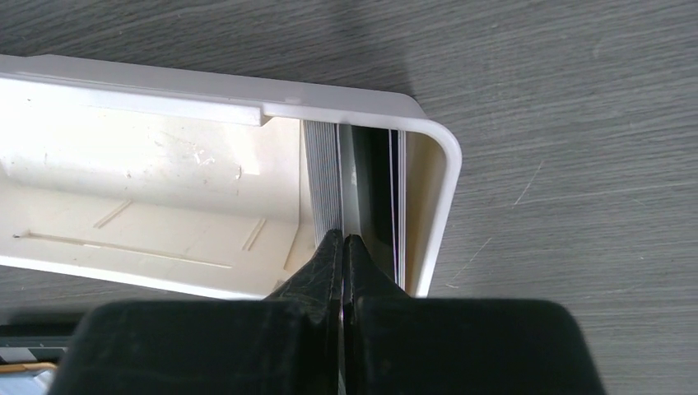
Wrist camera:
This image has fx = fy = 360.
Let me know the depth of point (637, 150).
I'd say 17.2 centimetres.

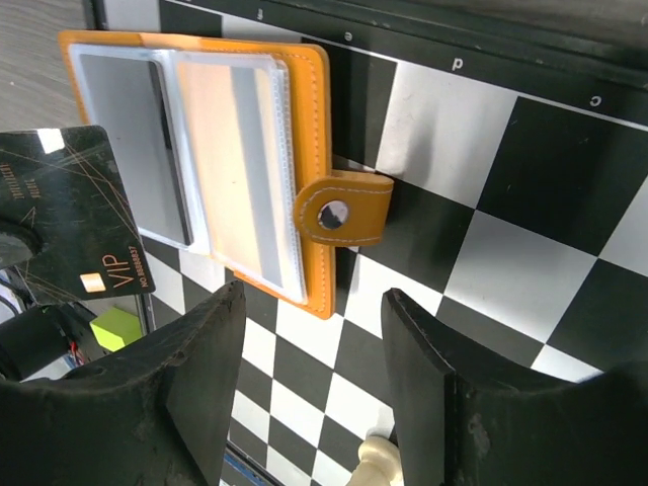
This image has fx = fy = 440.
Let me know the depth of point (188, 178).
I'd say 19.0 centimetres.

